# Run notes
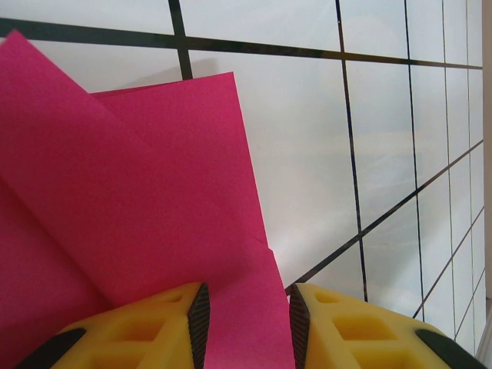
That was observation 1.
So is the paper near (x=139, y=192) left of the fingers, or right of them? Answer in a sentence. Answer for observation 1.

I'm going with left.

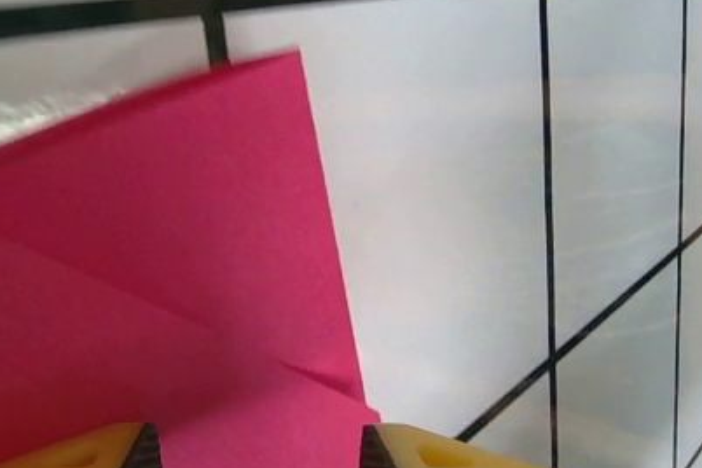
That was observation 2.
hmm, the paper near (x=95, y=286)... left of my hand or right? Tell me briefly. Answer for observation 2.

Left, as far as I can tell.

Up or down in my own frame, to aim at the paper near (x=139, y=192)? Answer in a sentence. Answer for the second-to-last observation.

Head up to aim at the paper near (x=139, y=192).

